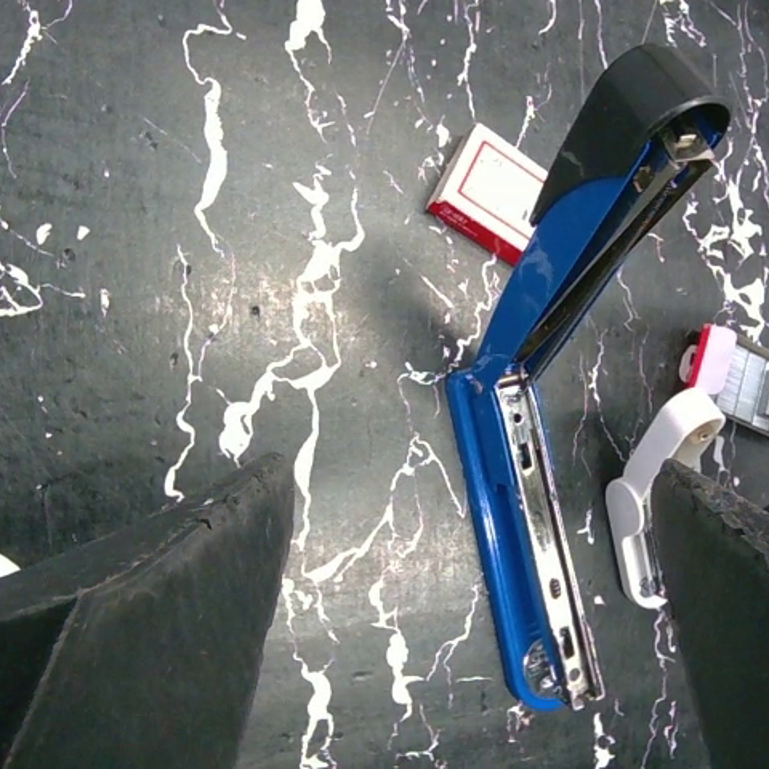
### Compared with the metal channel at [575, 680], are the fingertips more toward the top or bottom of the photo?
top

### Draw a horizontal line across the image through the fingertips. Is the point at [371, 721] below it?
yes

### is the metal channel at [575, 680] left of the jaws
no

